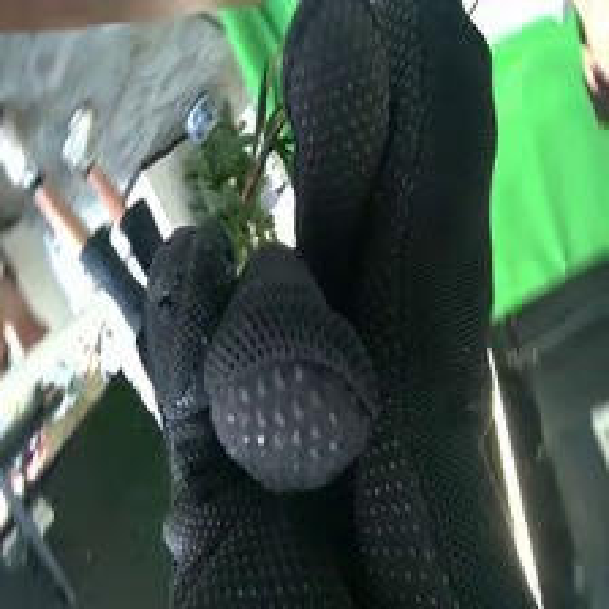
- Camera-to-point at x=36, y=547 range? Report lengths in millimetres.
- 532 mm.
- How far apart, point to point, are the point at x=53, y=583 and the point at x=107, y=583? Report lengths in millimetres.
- 83 mm.
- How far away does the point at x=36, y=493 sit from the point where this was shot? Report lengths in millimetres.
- 548 mm.
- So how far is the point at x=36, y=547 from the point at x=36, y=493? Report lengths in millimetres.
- 52 mm.
